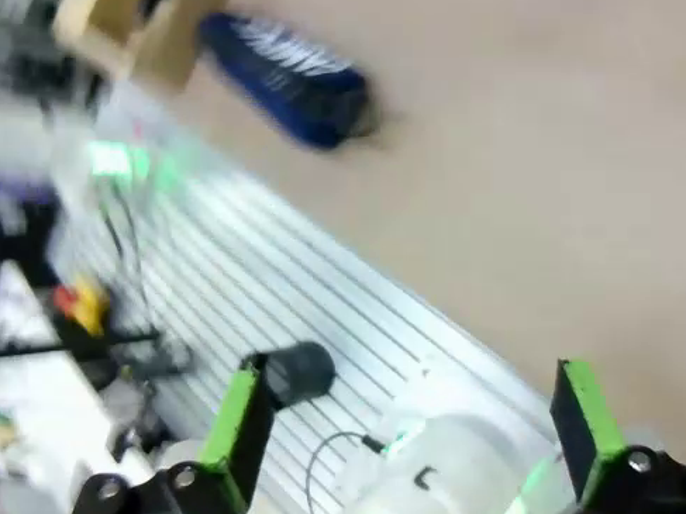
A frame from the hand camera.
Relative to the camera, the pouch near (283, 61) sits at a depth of 46 centimeters.
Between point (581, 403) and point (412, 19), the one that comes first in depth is point (581, 403).
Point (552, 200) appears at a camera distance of 39 centimeters.
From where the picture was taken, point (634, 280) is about 35 centimeters away.
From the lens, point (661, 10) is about 33 centimeters away.
